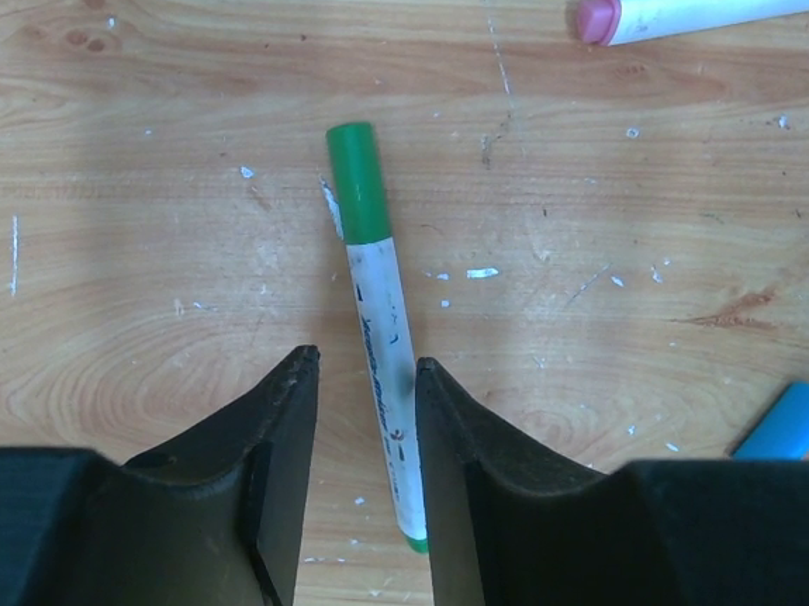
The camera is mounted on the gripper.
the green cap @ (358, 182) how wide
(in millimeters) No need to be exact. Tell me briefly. Around 12 millimeters across.
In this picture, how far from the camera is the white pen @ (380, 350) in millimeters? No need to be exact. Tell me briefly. About 147 millimeters.
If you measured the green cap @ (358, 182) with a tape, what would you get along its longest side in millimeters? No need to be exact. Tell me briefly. About 30 millimeters.
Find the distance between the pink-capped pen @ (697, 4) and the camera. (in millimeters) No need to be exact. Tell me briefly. About 130 millimeters.
